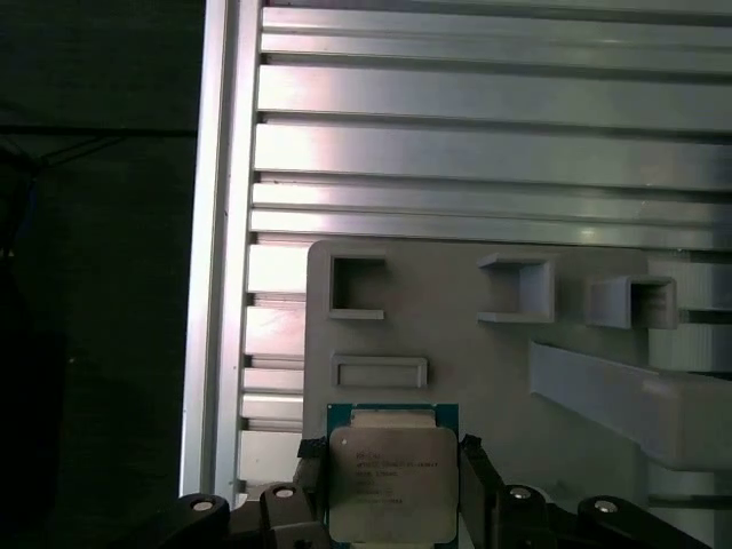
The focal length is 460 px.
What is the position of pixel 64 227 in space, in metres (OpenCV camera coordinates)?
(-0.749, -0.131, 1.125)

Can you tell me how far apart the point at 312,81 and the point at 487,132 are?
0.395ft

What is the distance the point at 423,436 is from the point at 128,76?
131.1cm

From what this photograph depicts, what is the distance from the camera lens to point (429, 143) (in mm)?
298

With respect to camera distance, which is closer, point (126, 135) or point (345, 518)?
point (345, 518)

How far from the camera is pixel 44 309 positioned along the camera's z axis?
1114 millimetres

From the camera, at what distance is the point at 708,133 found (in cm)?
29.9

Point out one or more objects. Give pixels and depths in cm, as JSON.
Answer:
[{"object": "cpu", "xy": [391, 486], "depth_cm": 14.9}, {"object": "grey tray", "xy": [458, 344], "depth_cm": 28.6}]

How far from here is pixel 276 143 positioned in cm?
29.8

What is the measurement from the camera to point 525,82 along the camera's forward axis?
0.300m

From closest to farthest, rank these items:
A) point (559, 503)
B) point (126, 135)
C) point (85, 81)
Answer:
1. point (559, 503)
2. point (126, 135)
3. point (85, 81)

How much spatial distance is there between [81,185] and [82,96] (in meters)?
0.234

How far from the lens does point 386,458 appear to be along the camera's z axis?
5.89 inches

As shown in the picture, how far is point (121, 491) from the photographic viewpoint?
1091 millimetres

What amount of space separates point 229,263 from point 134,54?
1148mm

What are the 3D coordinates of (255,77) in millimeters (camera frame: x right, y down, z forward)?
(-72, -134, 300)

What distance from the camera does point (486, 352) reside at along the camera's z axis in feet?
0.937

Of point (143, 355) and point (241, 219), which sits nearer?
point (241, 219)
